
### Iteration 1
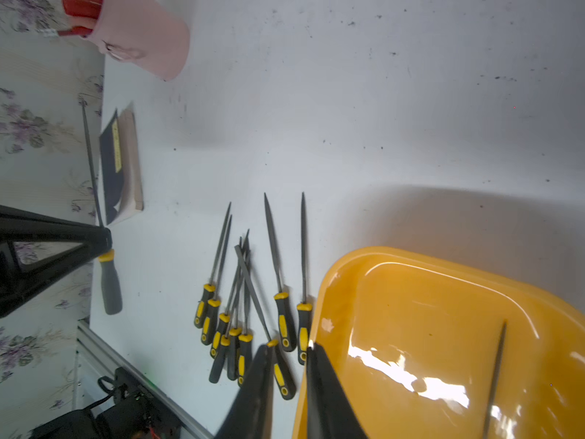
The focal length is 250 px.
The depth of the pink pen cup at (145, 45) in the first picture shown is 33.8 centimetres.

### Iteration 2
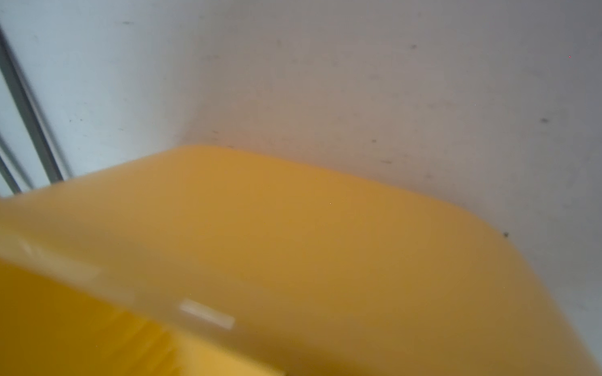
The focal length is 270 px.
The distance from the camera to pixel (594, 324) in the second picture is 8.0 centimetres.

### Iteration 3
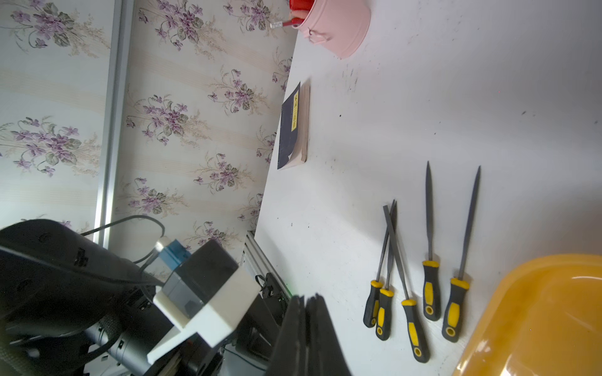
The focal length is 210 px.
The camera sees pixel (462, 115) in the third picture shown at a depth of 24.8 centimetres.
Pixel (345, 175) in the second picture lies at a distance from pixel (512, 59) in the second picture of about 5.1 centimetres.
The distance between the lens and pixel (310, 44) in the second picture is 7.7 centimetres.
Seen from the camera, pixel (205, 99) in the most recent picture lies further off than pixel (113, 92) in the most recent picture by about 11.3 centimetres.
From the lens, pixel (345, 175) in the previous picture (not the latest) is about 8.8 centimetres away.
